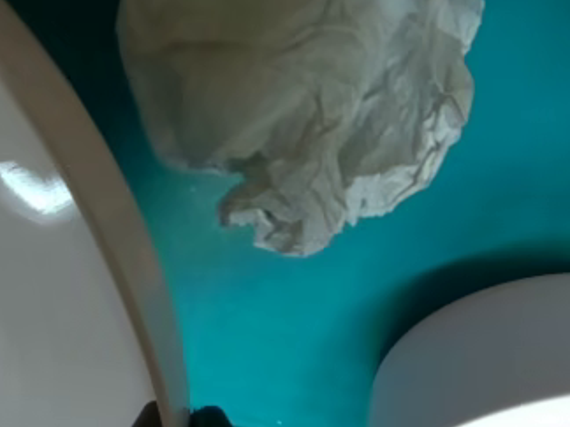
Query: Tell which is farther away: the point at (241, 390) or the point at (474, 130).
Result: The point at (241, 390).
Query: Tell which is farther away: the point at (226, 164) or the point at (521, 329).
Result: The point at (521, 329).
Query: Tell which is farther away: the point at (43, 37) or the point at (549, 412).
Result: The point at (549, 412).
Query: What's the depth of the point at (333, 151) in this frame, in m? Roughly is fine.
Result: 0.10 meters.
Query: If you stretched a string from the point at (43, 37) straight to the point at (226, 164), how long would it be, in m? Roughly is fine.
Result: 0.06 meters.
